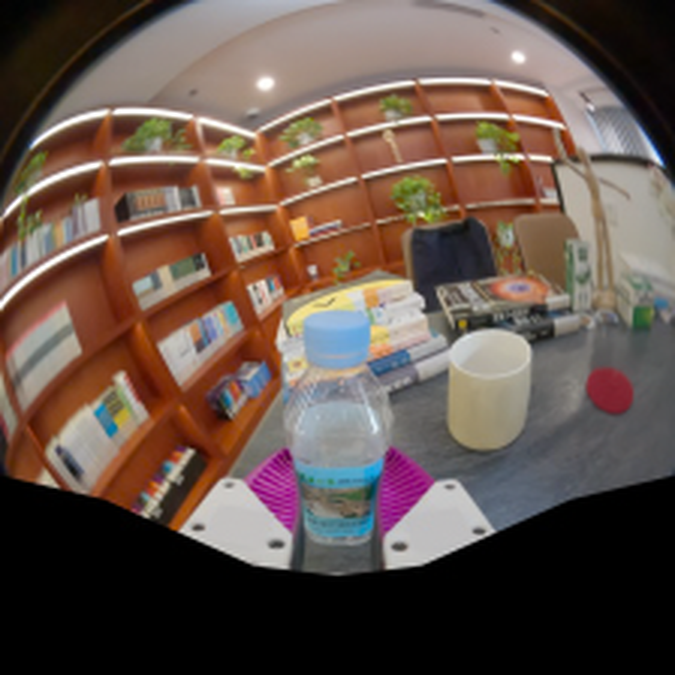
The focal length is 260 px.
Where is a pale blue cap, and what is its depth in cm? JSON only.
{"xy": [332, 339], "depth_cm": 8.9}
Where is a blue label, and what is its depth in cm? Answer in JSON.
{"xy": [339, 501], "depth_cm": 10.4}
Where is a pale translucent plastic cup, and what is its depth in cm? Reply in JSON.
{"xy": [489, 405], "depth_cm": 18.0}
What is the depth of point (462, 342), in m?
0.230
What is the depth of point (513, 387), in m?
0.170
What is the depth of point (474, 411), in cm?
19.1
